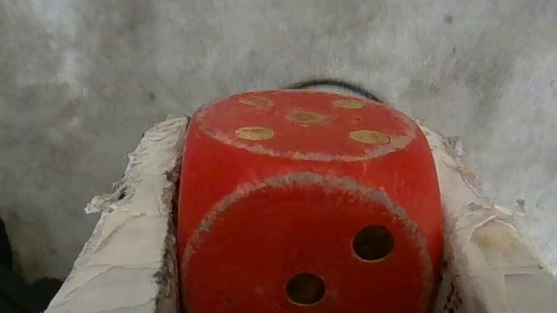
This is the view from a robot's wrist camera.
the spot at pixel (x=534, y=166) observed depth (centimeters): 50.1
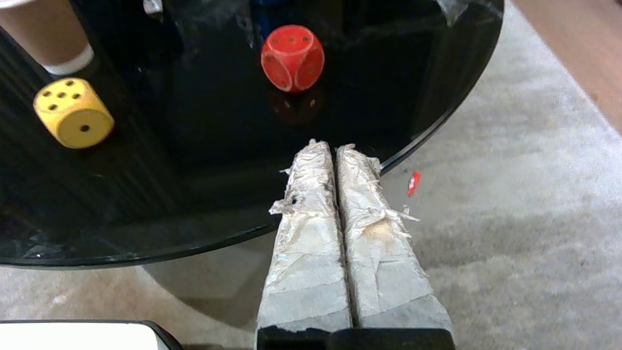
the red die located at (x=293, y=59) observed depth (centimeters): 35.3
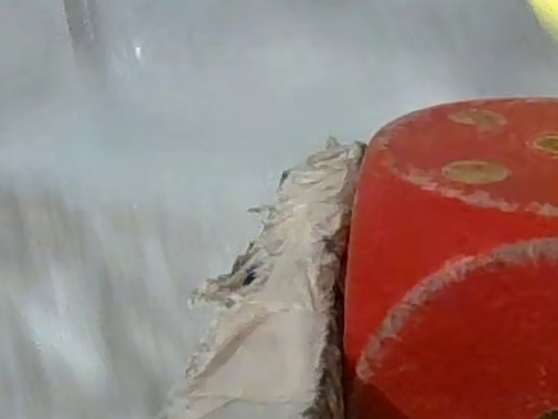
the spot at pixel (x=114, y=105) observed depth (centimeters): 37.3
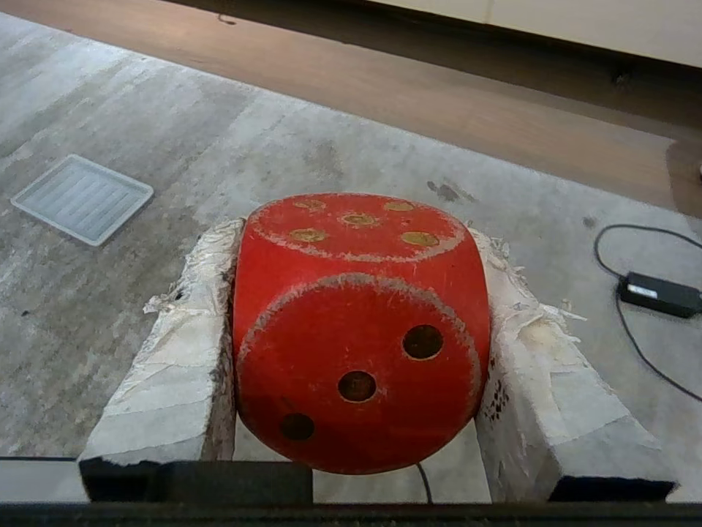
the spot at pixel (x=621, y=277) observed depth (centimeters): 89.8
